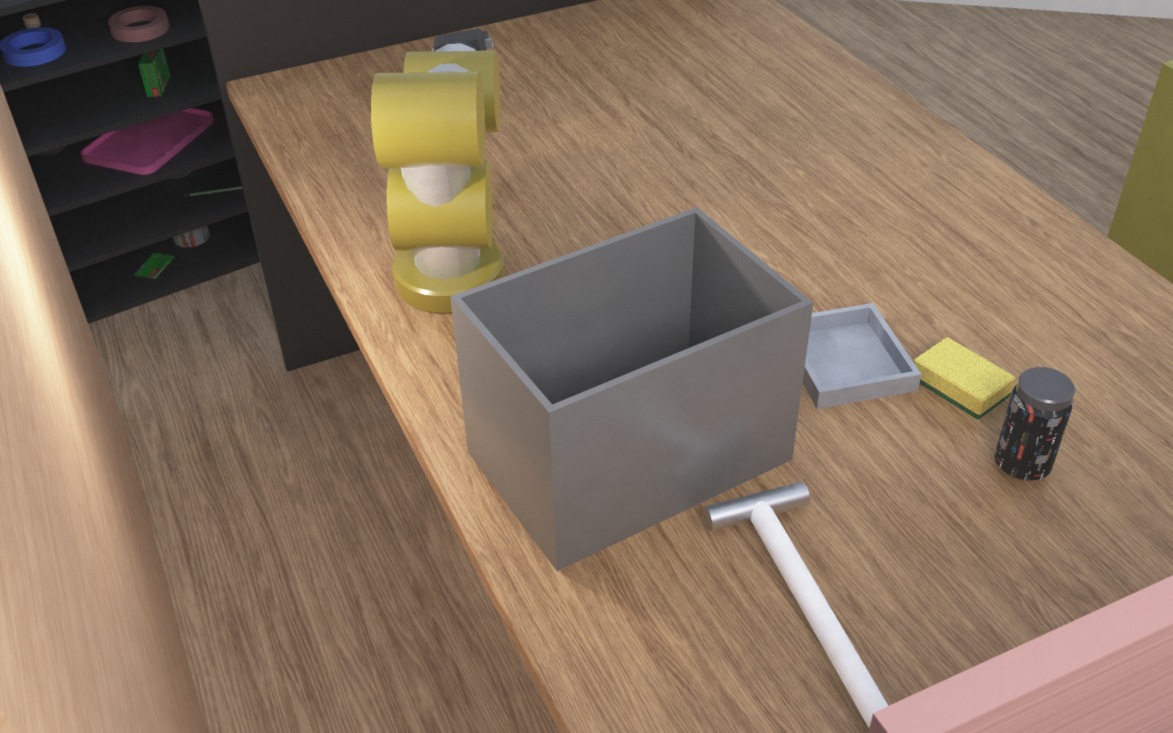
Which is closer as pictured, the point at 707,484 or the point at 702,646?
the point at 702,646

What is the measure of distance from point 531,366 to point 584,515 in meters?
0.201

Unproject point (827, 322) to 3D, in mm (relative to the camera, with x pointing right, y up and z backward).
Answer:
(297, 54, -1507)

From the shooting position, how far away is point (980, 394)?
54.23 inches

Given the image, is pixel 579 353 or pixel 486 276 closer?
pixel 579 353

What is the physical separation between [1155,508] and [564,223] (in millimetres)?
834

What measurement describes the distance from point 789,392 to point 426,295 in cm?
50.3

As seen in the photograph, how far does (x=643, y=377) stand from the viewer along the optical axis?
44.55 inches

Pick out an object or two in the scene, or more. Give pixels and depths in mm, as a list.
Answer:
- hammer (801,583): 1186 mm
- sponge (963,377): 1399 mm

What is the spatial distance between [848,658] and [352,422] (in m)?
1.403

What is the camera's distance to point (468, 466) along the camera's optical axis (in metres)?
1.347

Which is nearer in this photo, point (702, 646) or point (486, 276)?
point (702, 646)

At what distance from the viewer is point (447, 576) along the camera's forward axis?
204.4 cm

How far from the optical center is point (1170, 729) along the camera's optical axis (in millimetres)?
622

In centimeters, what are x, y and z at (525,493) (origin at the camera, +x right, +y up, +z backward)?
(-6.2, -12.8, -123.3)

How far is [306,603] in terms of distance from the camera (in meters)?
2.007

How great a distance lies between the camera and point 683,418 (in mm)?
1199

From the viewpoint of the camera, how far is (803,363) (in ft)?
4.111
